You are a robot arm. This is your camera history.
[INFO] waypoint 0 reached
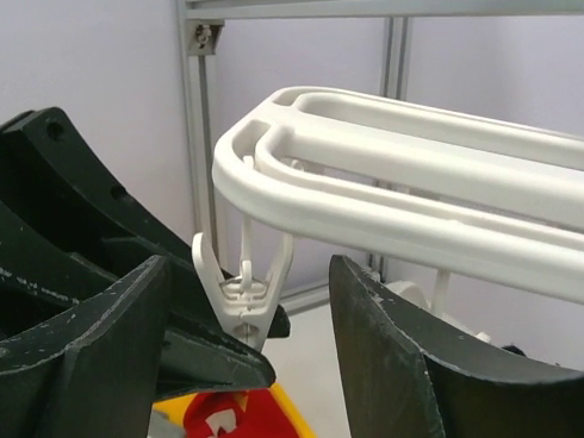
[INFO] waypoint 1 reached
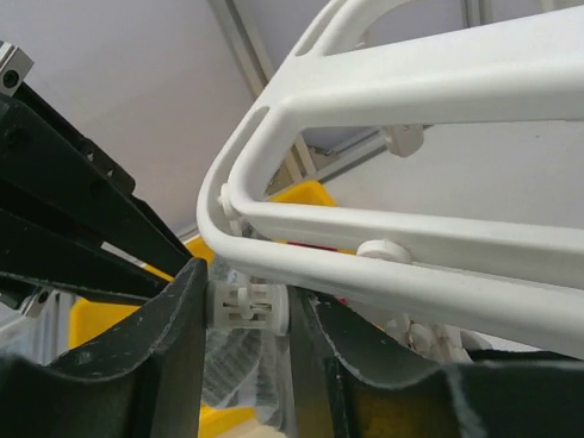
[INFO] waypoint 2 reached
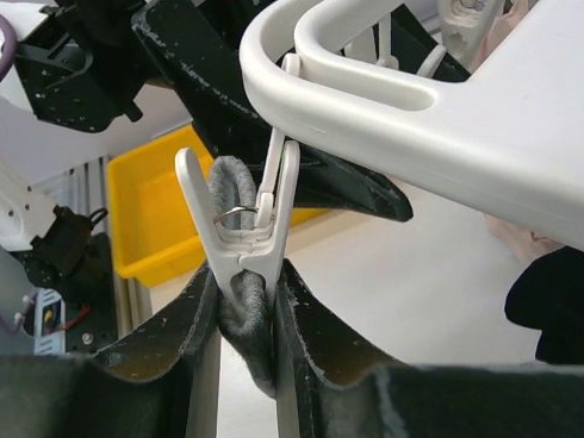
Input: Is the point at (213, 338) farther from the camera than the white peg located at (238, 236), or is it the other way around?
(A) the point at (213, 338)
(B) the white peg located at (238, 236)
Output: B
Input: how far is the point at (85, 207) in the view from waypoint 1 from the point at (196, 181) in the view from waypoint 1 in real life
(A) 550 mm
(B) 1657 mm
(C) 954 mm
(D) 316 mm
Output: A
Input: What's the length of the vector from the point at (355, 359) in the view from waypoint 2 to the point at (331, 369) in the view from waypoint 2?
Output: 7 mm
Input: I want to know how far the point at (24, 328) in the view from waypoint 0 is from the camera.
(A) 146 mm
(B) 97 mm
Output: A
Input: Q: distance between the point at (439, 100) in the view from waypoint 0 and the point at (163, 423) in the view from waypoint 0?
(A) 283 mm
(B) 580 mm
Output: B
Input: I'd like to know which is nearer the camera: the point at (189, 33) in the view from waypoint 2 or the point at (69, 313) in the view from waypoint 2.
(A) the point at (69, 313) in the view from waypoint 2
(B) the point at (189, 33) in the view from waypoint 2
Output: B
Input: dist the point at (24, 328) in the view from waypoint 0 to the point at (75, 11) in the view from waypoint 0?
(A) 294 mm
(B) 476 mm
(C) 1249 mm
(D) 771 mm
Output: B
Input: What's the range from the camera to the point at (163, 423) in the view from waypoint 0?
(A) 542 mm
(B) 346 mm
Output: A
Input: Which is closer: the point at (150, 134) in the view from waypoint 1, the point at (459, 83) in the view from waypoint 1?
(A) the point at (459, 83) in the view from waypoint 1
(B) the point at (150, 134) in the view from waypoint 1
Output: A
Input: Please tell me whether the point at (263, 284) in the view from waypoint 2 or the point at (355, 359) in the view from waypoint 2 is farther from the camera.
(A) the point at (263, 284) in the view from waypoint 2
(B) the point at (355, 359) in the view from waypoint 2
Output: A
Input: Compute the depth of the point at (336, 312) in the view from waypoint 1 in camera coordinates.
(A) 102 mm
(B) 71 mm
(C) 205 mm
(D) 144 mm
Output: A
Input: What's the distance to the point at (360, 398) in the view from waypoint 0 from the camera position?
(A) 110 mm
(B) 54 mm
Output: A
